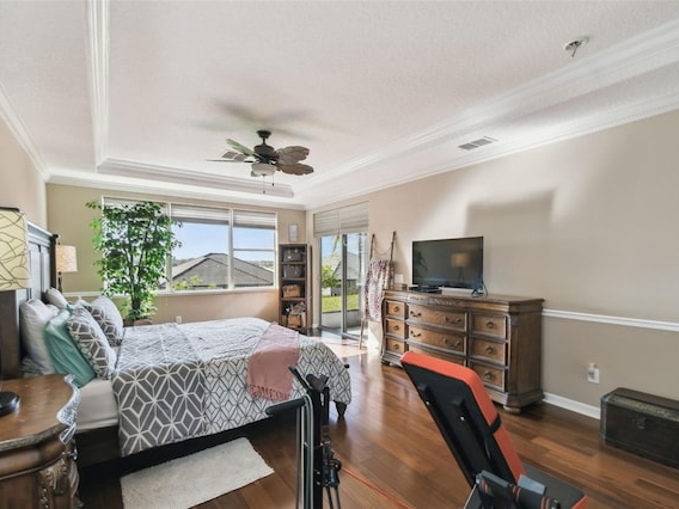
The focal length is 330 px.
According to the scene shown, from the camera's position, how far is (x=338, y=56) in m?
2.30

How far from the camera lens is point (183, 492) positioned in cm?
204

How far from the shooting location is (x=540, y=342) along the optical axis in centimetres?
335

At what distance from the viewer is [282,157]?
11.1ft

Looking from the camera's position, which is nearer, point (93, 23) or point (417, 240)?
point (93, 23)

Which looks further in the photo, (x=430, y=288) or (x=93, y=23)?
(x=430, y=288)

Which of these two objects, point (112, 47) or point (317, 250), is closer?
point (112, 47)

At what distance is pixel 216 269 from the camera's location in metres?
6.21

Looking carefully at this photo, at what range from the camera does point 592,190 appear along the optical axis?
3012 millimetres

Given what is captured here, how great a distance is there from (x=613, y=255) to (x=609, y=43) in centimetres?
169

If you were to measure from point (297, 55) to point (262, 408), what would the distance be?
2.62m

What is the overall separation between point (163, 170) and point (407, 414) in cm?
462

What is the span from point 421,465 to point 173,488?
162 cm

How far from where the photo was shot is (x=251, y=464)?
2320 mm

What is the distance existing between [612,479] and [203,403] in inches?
110

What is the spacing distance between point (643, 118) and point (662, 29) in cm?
94

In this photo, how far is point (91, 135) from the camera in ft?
10.6

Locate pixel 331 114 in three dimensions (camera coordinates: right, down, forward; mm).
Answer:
(-70, -1340, 3178)

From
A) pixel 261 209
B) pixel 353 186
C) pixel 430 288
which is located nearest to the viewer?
pixel 430 288

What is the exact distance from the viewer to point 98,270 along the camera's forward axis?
5.01 meters

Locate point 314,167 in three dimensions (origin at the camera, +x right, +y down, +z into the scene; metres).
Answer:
(-0.36, -1.29, 4.97)

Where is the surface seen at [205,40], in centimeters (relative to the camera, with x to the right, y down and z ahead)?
(-85, -136, 211)

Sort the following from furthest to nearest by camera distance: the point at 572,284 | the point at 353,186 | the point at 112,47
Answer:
1. the point at 353,186
2. the point at 572,284
3. the point at 112,47
